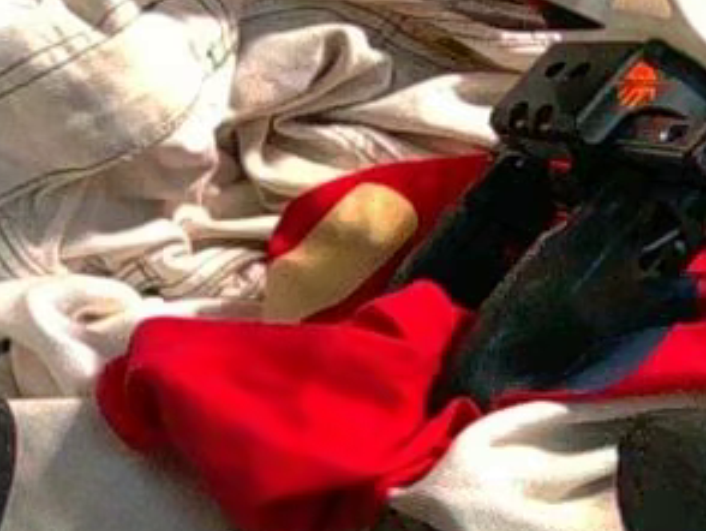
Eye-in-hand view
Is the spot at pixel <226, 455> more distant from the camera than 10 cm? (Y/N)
Y
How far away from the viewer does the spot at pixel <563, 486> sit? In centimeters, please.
20.4 cm
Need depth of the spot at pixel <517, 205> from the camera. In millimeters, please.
279 mm
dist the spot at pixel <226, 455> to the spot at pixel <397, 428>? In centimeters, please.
3.8 cm
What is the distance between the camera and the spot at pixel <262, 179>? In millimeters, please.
369 mm
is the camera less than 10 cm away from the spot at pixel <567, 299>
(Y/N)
N
